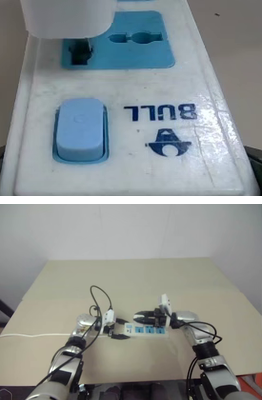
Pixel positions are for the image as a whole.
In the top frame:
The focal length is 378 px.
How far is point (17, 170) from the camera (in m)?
0.083
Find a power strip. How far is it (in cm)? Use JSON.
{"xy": [130, 138], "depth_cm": 8.8}
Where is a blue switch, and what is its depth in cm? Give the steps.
Location: (81, 130)
Endpoints: (54, 130), (106, 130)
Span in pixels = 106 - 54 = 52 px
Actual span ~ 1.2 cm
Depth = focal length * actual span / span in pixels = 378 * 1.2 / 52 = 8.7 cm
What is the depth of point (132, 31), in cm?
11.9
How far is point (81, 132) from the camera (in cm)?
8.6
